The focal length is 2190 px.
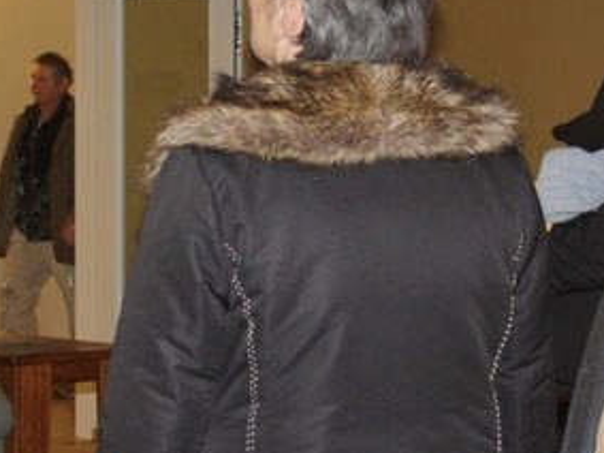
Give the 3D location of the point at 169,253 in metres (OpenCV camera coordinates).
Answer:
(-0.15, 0.03, 2.48)

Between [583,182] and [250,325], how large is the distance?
1.05 metres

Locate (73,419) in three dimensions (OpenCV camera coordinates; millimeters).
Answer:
(-1111, 940, 10637)

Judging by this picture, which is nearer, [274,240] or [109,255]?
[274,240]

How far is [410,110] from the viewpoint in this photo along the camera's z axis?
2556 mm

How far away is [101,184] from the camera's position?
9686 mm

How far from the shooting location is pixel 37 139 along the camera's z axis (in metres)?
10.5

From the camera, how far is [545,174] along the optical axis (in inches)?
135

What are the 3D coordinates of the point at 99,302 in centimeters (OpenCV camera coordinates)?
(-89, 33, 965)

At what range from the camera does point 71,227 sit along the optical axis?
1038 cm

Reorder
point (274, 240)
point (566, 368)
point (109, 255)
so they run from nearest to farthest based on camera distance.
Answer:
point (274, 240) → point (566, 368) → point (109, 255)

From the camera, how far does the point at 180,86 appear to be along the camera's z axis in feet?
30.9

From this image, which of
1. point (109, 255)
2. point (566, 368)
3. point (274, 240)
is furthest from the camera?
point (109, 255)

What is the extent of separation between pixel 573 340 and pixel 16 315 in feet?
25.3

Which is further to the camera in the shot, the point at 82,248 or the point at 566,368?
the point at 82,248

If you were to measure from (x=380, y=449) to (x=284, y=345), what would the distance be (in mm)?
166

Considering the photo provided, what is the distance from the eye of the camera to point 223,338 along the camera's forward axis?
249 centimetres

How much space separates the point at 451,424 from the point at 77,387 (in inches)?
302

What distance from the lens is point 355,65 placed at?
2567 millimetres

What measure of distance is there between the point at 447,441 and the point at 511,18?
735cm

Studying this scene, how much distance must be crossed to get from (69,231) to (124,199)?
872 millimetres

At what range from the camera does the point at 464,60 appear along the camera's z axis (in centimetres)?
1001

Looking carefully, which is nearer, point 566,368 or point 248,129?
point 248,129
